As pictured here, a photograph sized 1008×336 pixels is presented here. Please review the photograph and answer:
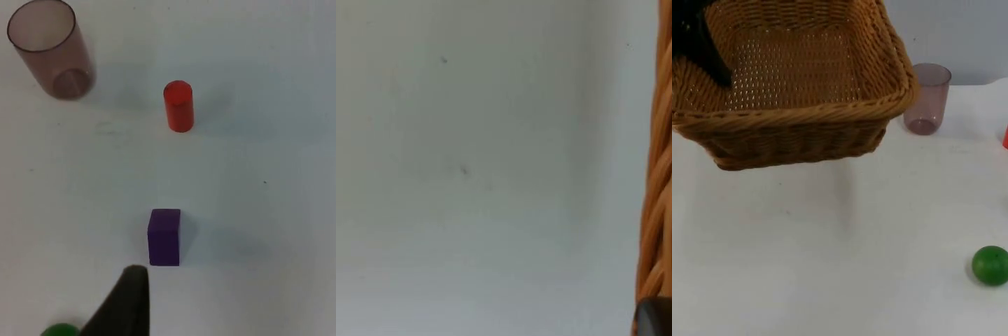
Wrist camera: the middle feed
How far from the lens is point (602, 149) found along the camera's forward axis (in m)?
0.361

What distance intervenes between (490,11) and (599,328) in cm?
20.1

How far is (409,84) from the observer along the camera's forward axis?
30.1cm

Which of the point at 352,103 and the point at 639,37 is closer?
the point at 352,103

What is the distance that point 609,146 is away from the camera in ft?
1.192

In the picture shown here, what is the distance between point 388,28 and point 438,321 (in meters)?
0.155

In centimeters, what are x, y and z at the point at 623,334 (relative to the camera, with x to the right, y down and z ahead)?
(7.5, 10.5, 38.6)

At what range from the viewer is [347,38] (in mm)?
284

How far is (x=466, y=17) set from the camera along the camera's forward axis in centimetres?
31.2

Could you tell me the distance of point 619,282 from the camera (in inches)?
14.94

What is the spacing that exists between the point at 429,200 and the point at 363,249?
42mm

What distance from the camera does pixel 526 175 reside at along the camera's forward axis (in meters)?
0.339

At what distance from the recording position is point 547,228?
35.0cm

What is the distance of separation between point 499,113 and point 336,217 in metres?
0.103

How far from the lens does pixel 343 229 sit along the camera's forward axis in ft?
0.958

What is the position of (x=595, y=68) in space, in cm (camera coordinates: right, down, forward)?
(5.2, -5.7, 35.1)

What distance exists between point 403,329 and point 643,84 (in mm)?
200

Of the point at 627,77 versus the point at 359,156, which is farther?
the point at 627,77

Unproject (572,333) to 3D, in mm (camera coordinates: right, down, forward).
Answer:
(41, 100, 367)

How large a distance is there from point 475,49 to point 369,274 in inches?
5.05

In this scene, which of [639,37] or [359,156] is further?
[639,37]
